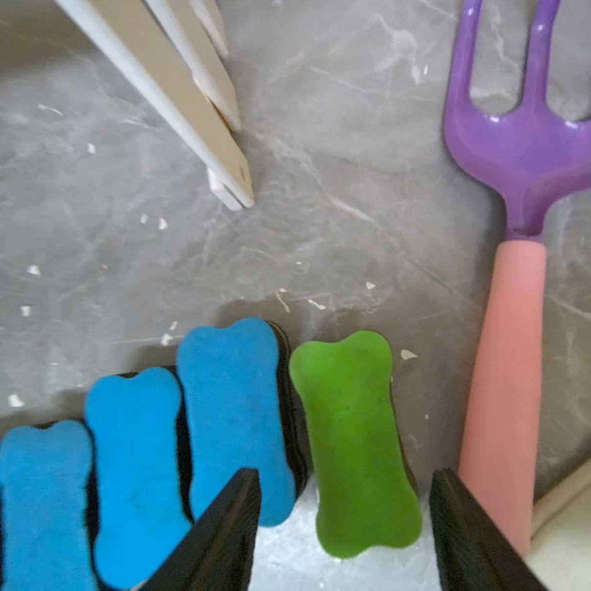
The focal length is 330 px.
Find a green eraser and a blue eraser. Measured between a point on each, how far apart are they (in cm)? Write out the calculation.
Green eraser: pixel (340, 374), depth ≈ 12.0 cm
Blue eraser: pixel (45, 458), depth ≈ 12.8 cm
Offset in the image plane ≈ 11.8 cm
Depth offset = 12.8 - 12.0 = 0.8 cm
Distance = sqrt(offset in the image plane^2 + depth offset^2) = sqrt(11.8^2 + 0.8^2) = 11.8 cm
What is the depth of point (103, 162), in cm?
15.8
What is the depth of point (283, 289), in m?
0.15
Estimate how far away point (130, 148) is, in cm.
15.8
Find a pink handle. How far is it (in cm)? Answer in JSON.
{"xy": [501, 427], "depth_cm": 11.7}
